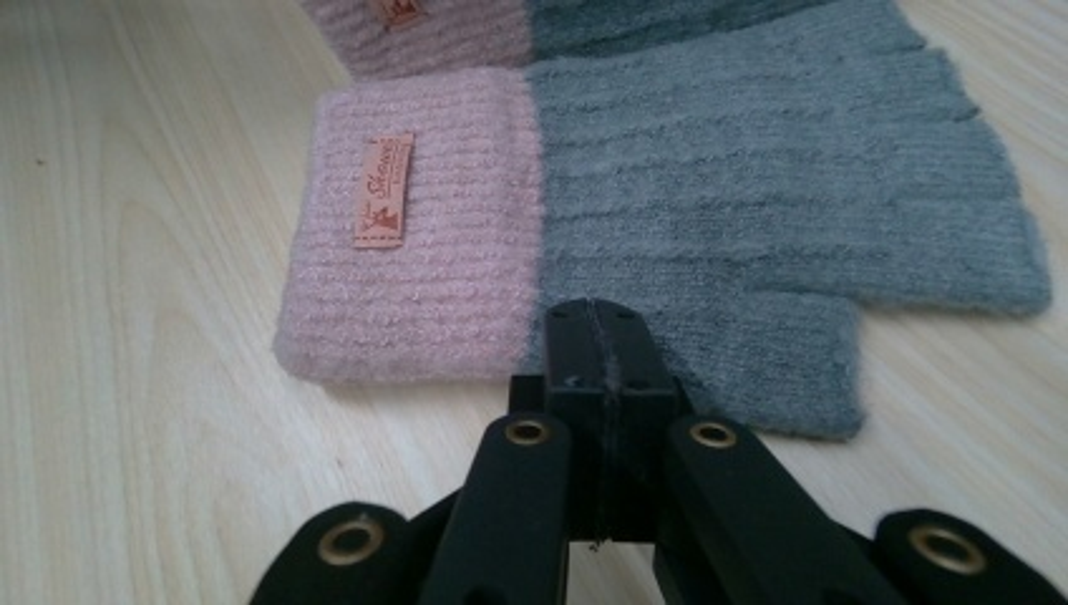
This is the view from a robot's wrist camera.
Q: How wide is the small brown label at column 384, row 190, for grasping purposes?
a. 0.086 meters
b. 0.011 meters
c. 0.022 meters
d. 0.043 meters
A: b.
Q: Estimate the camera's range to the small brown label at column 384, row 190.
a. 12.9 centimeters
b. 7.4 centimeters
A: a.
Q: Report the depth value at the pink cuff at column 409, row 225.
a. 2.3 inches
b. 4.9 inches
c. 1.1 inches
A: b.
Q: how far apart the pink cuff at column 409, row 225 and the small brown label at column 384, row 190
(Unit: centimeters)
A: 1.2 centimeters
